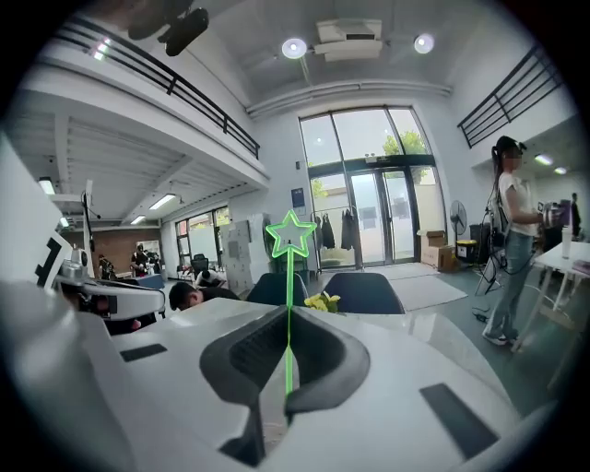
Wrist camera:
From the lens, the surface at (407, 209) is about two hundred seventy-seven centimetres away.
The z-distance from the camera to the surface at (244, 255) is three hundred twenty centimetres.
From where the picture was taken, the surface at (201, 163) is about two hundred five centimetres away.
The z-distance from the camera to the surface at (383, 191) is two hundred ninety-one centimetres.
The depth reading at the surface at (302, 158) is three hundred eight centimetres.
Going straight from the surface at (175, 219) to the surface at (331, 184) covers five hundred eighty-three centimetres.
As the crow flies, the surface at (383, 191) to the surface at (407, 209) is seventy-seven centimetres.
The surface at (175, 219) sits four hundred fifty-nine centimetres from the camera.
